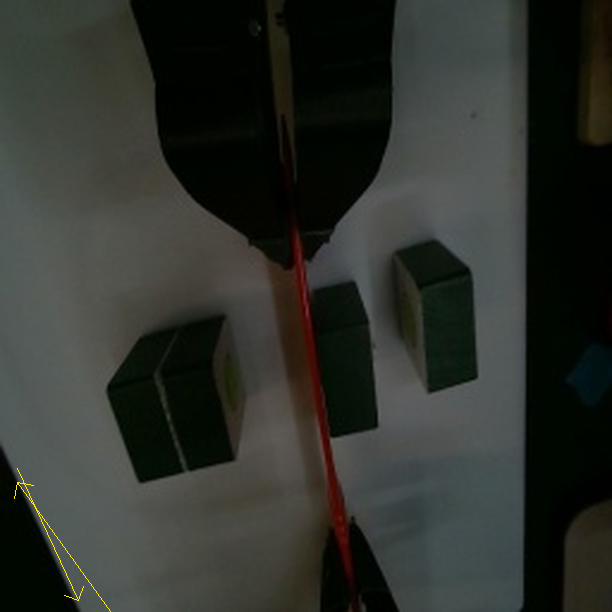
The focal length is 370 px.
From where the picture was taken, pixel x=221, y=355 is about 15.4 centimeters away.
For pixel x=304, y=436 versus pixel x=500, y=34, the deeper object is pixel x=304, y=436.
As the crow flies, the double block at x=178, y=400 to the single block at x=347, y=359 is 6.7 centimeters.
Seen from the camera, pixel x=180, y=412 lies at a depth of 14.5 centimeters.
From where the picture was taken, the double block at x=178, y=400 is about 14.3 centimeters away.
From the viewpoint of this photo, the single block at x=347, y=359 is 14.2 centimeters away.
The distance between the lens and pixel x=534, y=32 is 15.0 centimeters.
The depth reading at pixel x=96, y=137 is 15.2 centimeters.
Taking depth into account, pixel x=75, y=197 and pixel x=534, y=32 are 20.0 centimeters apart.
